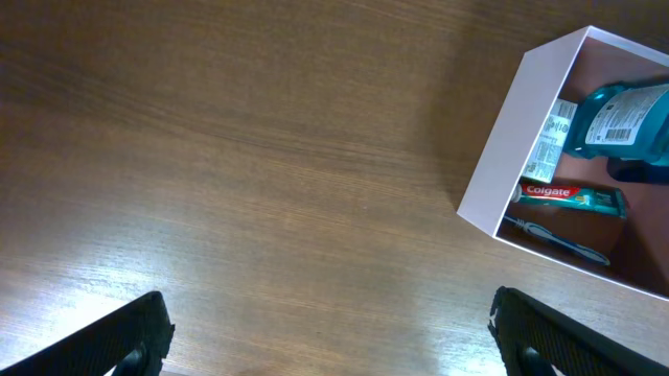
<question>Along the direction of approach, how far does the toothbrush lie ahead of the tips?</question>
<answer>about 259 mm</answer>
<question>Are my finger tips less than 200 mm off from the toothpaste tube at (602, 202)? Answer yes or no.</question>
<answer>no</answer>
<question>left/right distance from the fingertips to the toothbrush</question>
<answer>224 mm to the right</answer>
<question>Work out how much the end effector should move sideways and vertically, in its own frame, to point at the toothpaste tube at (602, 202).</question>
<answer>297 mm to the right / 105 mm down</answer>
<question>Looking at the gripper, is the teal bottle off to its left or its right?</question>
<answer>right</answer>
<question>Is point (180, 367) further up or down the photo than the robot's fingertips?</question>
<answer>down</answer>
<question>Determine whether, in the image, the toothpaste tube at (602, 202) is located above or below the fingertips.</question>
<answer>above</answer>
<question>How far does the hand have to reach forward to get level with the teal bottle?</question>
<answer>about 219 mm</answer>
